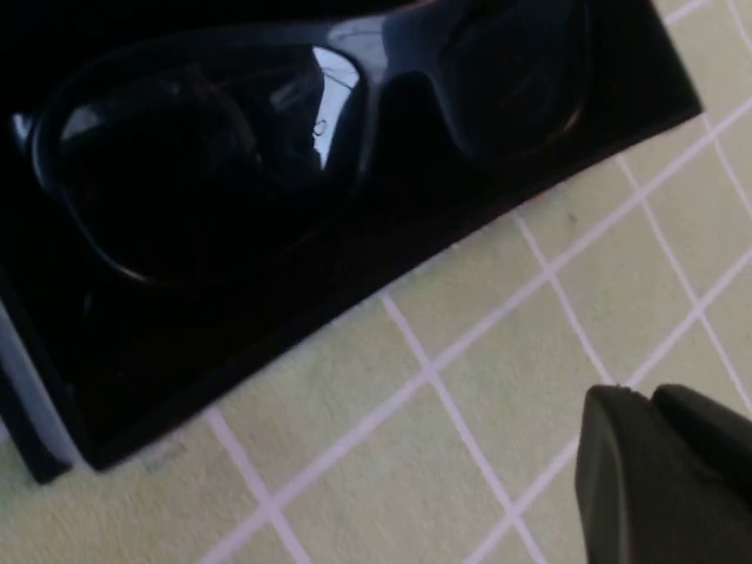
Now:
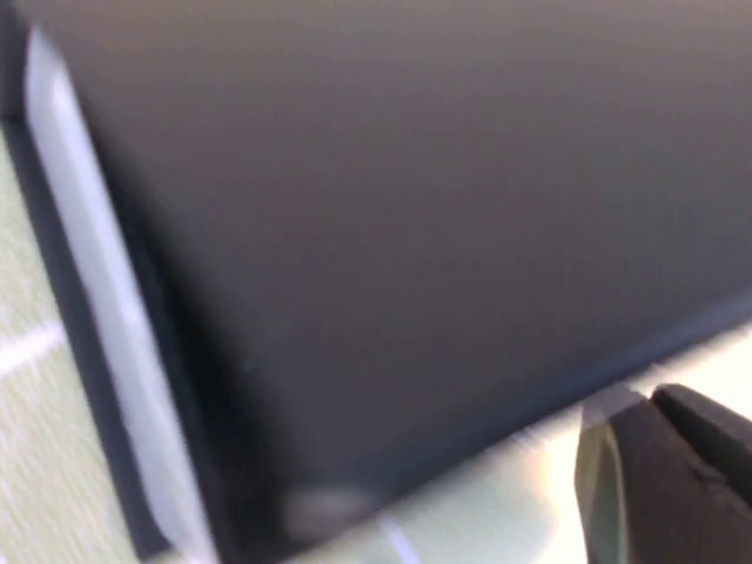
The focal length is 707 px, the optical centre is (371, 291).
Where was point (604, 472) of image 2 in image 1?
on the gripper
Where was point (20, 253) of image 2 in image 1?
out of view
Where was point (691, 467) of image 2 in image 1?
on the gripper
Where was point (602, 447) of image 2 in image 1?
on the gripper
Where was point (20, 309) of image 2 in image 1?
out of view
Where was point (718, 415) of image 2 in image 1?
on the gripper
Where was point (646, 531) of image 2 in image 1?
on the gripper
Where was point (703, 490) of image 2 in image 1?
on the gripper
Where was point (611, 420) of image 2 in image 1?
on the gripper
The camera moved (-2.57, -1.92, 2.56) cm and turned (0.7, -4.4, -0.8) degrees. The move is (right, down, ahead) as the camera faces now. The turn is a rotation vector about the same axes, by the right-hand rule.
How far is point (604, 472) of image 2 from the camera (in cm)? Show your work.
In image 1: it moves with the camera, so can't triangulate
Estimated depth ≈ 10.5 cm
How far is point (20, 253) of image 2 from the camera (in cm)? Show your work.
In image 1: out of view, so can't triangulate
Estimated depth ≈ 9.6 cm
